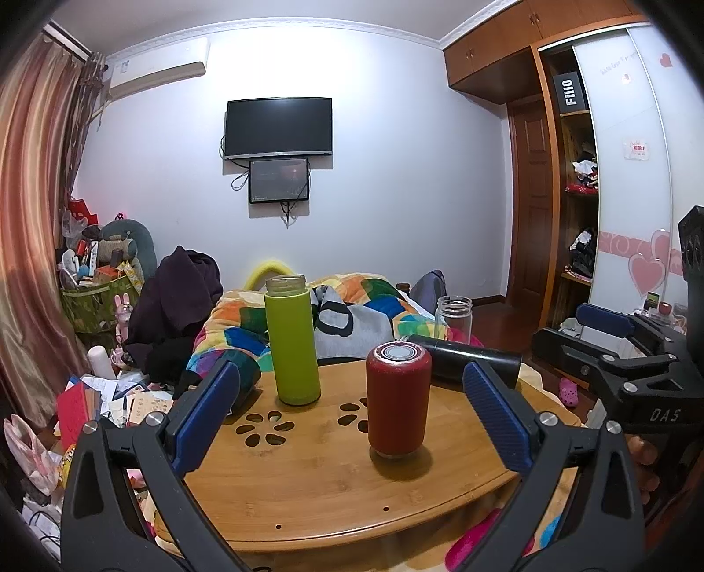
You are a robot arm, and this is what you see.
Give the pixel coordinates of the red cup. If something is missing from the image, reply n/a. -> [398, 403]
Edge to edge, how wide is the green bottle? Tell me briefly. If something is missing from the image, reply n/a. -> Maybe 6.0 centimetres.
